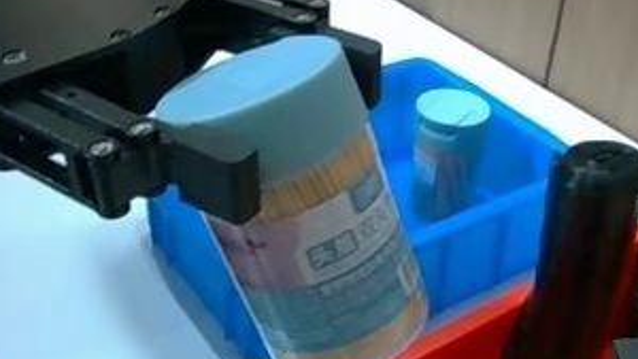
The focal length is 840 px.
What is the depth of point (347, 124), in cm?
20.2
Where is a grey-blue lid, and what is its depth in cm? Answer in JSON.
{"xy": [286, 96], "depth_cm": 19.0}
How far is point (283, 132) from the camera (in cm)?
19.1
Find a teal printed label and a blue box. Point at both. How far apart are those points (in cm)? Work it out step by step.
Teal printed label: pixel (328, 272), depth ≈ 20.4 cm
Blue box: pixel (483, 245), depth ≈ 48.9 cm
Gap in the image plane ≈ 7.0 cm
Depth gap = 48.9 - 20.4 = 28.5 cm
Distance = √(gap in the image plane² + depth gap²) = √(7.0² + 28.5²) = 29.3 cm
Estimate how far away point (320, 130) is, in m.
0.195
